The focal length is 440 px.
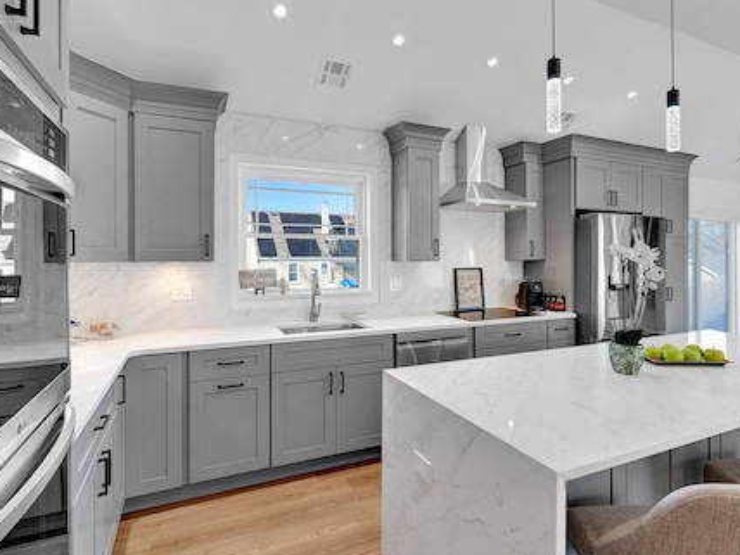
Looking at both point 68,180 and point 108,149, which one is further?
point 108,149

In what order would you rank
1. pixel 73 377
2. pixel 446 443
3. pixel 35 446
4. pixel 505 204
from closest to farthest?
pixel 35 446
pixel 446 443
pixel 73 377
pixel 505 204

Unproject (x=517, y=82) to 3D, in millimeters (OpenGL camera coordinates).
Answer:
(1250, 1645, -3514)

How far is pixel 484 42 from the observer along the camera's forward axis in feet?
10.2

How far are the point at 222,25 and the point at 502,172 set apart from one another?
2925 mm

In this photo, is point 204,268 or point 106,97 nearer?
point 106,97

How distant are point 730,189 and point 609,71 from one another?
12.2 ft

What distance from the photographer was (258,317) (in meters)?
3.49

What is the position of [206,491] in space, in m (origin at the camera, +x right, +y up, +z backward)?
(-1.01, -1.33, -2.86)

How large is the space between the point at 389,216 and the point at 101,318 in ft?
7.59

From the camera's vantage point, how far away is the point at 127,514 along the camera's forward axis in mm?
2676

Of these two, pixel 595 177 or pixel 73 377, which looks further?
pixel 595 177

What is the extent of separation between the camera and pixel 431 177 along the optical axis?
3762mm

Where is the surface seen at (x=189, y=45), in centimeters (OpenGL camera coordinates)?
(-112, 146, -272)

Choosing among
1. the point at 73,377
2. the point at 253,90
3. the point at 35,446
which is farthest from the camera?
the point at 253,90

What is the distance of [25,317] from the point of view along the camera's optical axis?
3.23ft

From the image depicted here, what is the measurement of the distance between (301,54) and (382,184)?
1.29 m

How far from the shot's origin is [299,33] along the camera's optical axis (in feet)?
9.23

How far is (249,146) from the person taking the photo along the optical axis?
3.43 meters

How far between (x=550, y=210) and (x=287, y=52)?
2.81 m

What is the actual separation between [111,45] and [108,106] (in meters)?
0.36

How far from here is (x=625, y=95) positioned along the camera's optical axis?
3.86 meters

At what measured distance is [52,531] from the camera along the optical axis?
118 centimetres
